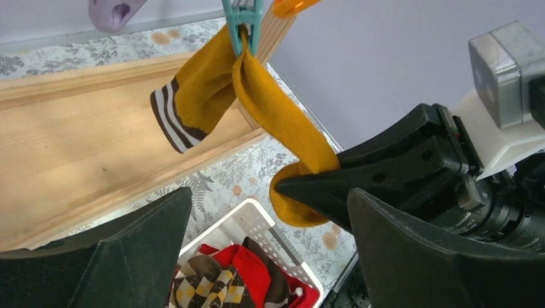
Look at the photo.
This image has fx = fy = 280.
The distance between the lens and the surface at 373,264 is 4.4in.
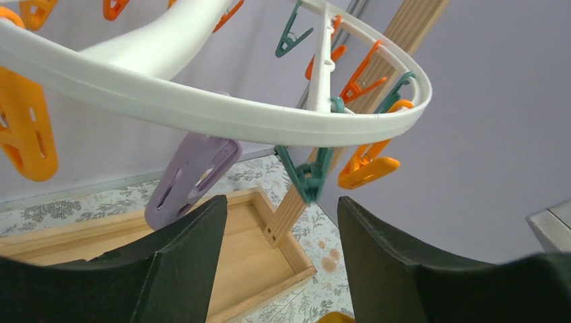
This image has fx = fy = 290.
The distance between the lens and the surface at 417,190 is 27.1in.
